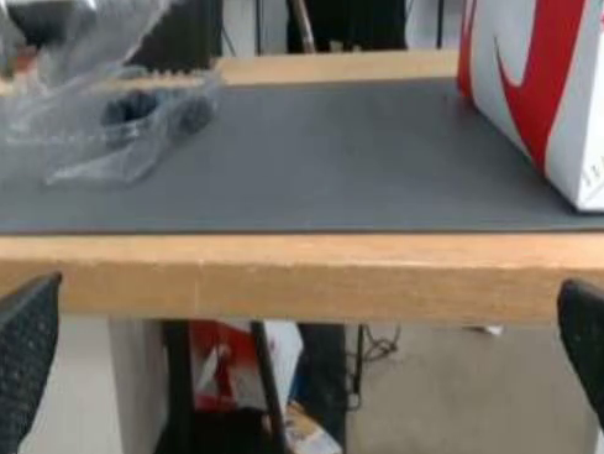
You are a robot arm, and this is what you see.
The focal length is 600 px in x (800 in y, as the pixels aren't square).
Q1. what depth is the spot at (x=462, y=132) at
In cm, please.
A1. About 46.6 cm.

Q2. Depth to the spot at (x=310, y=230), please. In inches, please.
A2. About 12.0 in.

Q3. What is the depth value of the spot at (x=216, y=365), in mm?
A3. About 1260 mm.

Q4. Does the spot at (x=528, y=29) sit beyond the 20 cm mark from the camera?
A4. Yes.

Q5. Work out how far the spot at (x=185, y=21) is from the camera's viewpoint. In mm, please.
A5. About 769 mm.

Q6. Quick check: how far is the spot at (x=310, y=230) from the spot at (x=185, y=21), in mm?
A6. About 527 mm.

